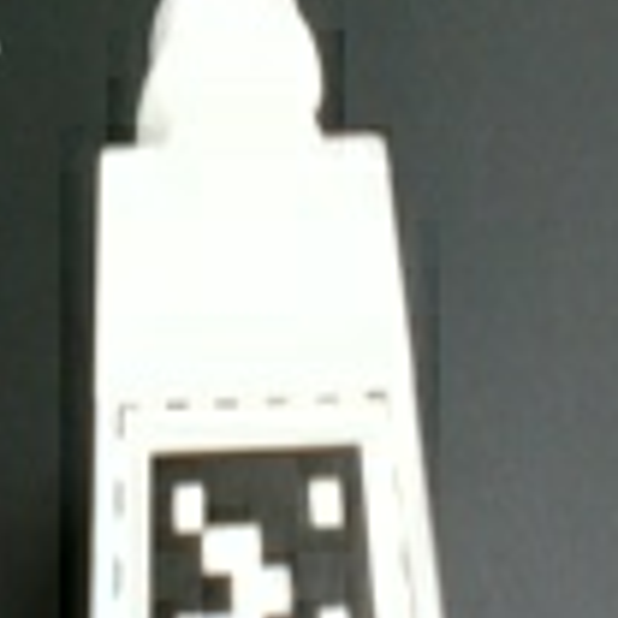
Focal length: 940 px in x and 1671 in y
Input: How much extra depth does the spot at x=478, y=169 have over the spot at x=199, y=383 (cm)?
Output: 6.6
Input: Estimate the camera's range to the spot at x=74, y=74. [cm]
Output: 14.2
Input: Roughly how far is the spot at x=199, y=383 from the spot at x=609, y=145 in the actual scene (cm)?
Output: 9.1
Input: Hey, which is nearer the camera, the spot at x=609, y=145 or the spot at x=222, y=454?
Output: spot at x=222, y=454
Input: Could you estimate how far the spot at x=38, y=549 is from the camera (cm)?
Output: 11.2
